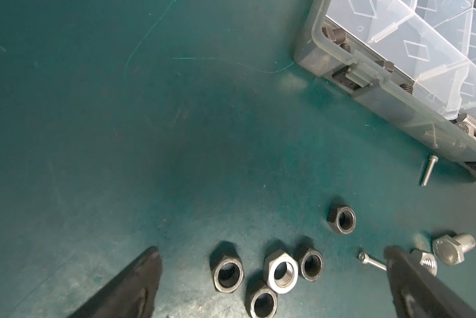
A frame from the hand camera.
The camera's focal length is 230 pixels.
**Question:** Put a dot at the midpoint of the silver bolt located at x=432, y=158 and the silver nut located at x=282, y=283: is the silver bolt located at x=432, y=158 to the dot's right or left? Answer in JSON.
**Answer:** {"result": "right"}

**Question:** Rotating the image by a full turn, which half holds the silver bolt located at x=432, y=158, right or left? Answer in JSON.
**Answer:** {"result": "right"}

**Question:** If this scene were split into depth-ordered layers for compositing, would the layer for the silver nut located at x=282, y=283 sit above the layer for the silver bolt located at x=432, y=158? Answer in JSON.
**Answer:** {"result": "yes"}

**Question:** Which direction should the silver bolt located at x=432, y=158 be pushed, toward the camera or away from the camera, so it ends up the same distance from the lens as the silver nut located at x=282, y=283? Answer in JSON.
**Answer:** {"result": "toward the camera"}

